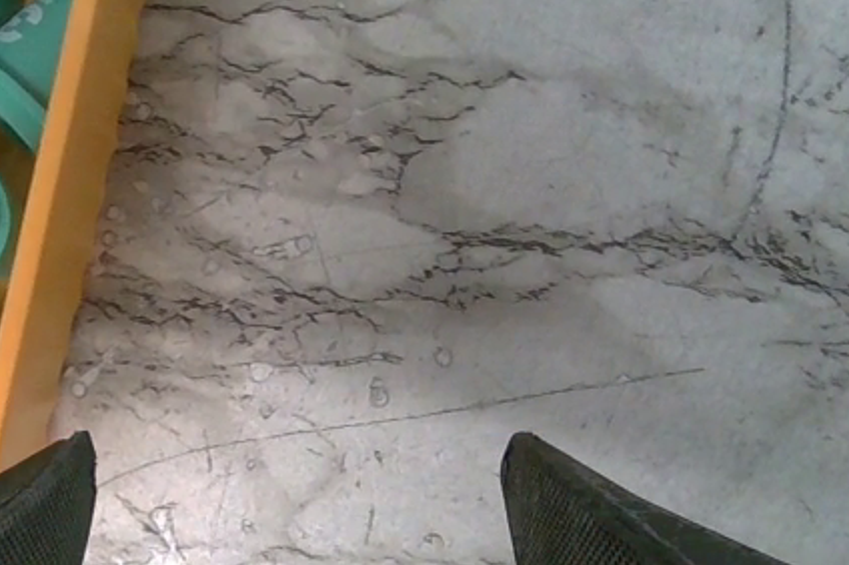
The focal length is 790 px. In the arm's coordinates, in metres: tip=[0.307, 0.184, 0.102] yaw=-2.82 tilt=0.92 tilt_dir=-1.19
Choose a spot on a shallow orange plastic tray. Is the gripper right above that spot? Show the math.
Shallow orange plastic tray: at (11, 325)
Going straight down, the gripper lands at: (317, 437)
Offset right in the picture ~ -0.063 m
Offset up in the picture ~ 0.027 m
Picture right, in the arm's axes = (cos(yaw), sin(yaw)) = (cos(-2.82), sin(-2.82)) = (-0.949, -0.316)
Picture up, in the arm's axes = (-sin(yaw), cos(yaw)) = (0.316, -0.949)
Move = offset right * picture right + offset up * picture up = -0.063 * (-0.949, -0.316) + 0.027 * (0.316, -0.949) = (0.068, -0.006) m
Goal = tip + move = (0.307, 0.184) + (0.068, -0.006) = (0.375, 0.178) m
Length of the move = sqrt(0.068**2 + (-0.006)**2) = 0.068 m
Lined up (within 0.02 m)? 0.068 >= 0.02, so no
